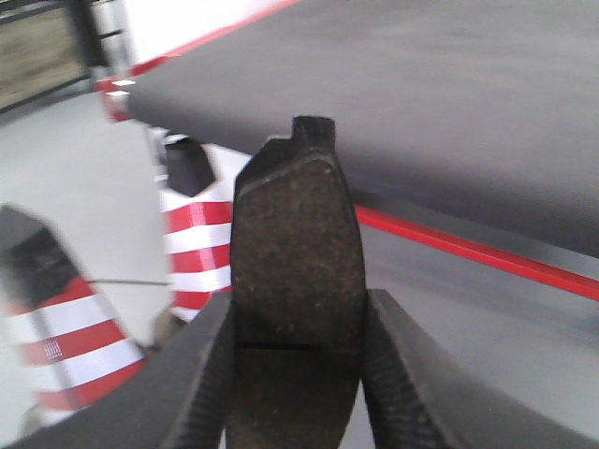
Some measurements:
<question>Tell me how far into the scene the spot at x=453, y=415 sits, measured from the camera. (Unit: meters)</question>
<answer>roughly 0.063 meters</answer>
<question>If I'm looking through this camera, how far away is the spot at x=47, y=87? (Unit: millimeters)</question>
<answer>roughly 2932 millimeters</answer>
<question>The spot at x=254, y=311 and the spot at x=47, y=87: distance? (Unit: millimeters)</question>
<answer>roughly 3324 millimeters</answer>
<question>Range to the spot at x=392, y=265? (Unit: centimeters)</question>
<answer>roughly 170.0 centimeters</answer>
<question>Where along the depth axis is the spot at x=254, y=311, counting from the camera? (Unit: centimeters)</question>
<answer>roughly 11.2 centimeters</answer>
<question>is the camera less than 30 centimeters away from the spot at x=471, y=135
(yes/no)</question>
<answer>no</answer>
